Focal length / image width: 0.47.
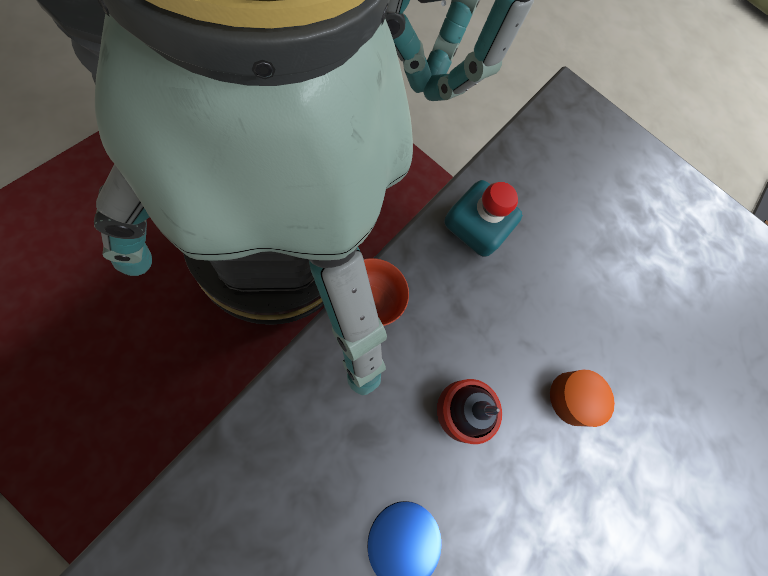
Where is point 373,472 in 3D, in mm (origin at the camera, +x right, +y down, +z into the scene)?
(-15, 271, 557)

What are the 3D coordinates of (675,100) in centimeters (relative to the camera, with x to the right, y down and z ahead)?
(176.3, -113.4, 229.2)

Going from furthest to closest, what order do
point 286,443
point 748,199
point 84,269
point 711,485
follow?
point 748,199
point 84,269
point 711,485
point 286,443

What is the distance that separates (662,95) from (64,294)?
3.182 meters

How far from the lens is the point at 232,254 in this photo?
0.112 metres

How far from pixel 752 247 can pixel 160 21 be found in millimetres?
1161

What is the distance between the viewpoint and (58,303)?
1.309 metres

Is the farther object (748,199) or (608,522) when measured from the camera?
(748,199)

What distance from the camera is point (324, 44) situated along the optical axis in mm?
69

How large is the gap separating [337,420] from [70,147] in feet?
5.460

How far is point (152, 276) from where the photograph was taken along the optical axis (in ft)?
4.578

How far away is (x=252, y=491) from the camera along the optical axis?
1.711 ft

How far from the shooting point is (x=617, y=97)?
2.202 metres

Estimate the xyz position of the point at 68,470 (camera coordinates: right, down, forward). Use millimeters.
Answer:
(-973, 563, 1169)

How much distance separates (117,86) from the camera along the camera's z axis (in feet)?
0.266

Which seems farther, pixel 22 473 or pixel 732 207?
pixel 22 473

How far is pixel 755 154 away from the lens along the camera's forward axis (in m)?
2.272

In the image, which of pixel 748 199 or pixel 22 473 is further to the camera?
pixel 748 199

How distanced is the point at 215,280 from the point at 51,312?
2.066ft

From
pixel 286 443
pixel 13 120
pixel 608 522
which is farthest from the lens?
pixel 13 120

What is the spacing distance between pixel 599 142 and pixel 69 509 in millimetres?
1769

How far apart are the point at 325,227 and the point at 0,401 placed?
1654 millimetres

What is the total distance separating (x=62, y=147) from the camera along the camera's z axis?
1497 mm
